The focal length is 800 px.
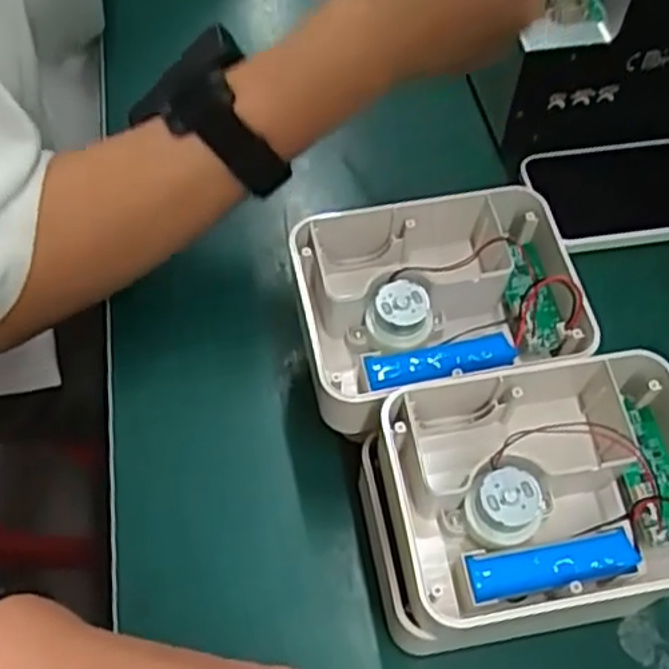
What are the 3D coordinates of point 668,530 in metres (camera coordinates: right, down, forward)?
(0.139, 0.081, 0.324)

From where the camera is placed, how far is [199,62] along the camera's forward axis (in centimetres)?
40.7

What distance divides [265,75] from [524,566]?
252 millimetres

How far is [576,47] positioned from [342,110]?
0.154 meters

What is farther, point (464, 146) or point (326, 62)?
point (464, 146)

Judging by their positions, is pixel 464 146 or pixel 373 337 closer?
pixel 373 337

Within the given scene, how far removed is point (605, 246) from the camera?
0.480 metres

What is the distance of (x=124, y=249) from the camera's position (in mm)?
394

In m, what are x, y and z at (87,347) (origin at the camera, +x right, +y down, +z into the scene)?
(-0.174, 0.010, 0.567)

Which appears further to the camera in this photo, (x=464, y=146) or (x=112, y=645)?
(x=464, y=146)

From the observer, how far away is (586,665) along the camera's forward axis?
13.91 inches

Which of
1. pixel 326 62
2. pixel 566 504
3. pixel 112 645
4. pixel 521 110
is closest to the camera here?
pixel 112 645

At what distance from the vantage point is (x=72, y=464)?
0.774 meters

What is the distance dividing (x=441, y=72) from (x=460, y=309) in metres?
0.126

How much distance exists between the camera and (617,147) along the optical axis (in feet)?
1.713

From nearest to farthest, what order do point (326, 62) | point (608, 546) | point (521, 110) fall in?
point (608, 546), point (326, 62), point (521, 110)

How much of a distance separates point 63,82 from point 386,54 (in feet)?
0.900

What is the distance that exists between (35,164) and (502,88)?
10.29 inches

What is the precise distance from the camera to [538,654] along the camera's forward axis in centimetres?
35.1

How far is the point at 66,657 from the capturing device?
264 millimetres

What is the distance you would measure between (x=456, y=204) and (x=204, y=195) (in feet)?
0.398

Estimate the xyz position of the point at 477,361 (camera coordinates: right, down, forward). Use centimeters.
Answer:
(6.3, 1.2, 35.0)

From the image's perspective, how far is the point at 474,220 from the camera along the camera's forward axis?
39.9 cm
